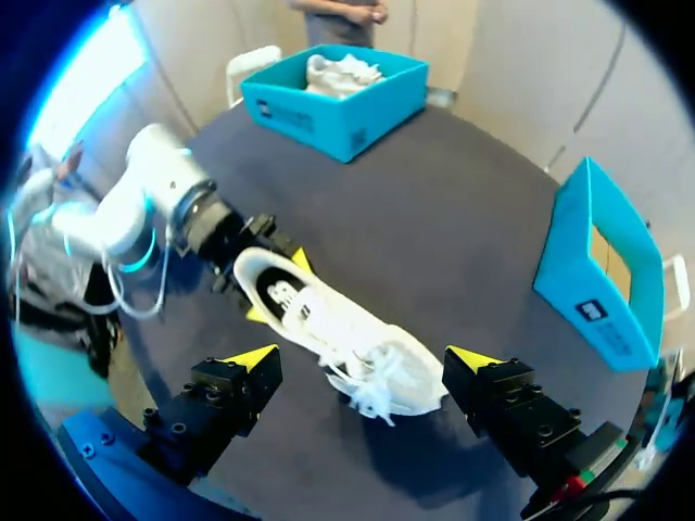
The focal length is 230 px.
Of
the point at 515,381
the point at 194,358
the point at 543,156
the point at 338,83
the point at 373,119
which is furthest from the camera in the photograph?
the point at 543,156

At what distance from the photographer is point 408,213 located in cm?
36.8

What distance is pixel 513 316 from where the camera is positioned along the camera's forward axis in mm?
300

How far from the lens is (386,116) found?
394 mm

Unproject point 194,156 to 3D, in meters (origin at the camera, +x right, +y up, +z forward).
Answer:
(-0.496, 0.324, 0.480)

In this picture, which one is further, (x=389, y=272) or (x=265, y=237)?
(x=389, y=272)

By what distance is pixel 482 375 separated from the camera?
0.07m

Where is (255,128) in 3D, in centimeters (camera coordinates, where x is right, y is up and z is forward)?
(-29.1, 37.4, 48.8)

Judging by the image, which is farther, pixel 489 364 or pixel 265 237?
pixel 265 237

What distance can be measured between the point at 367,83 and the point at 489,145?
32.7 cm

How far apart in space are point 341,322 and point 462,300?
191 mm

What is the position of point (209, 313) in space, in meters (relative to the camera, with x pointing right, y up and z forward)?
(-0.264, -0.080, 0.322)

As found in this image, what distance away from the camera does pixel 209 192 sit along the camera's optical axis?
247 millimetres

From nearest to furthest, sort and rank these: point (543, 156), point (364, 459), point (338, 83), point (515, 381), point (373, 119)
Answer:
point (515, 381)
point (364, 459)
point (373, 119)
point (338, 83)
point (543, 156)

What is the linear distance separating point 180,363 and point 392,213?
18.54 inches

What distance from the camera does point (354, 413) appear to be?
26.7 cm

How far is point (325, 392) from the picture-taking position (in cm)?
27.9

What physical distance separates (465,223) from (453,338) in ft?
0.63

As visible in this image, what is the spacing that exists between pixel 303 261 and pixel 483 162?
419mm

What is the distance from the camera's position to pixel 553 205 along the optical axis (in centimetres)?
36.9

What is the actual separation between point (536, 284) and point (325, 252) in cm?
35.7

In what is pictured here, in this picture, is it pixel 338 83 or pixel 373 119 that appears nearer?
pixel 373 119

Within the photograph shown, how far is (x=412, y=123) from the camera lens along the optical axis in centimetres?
45.6
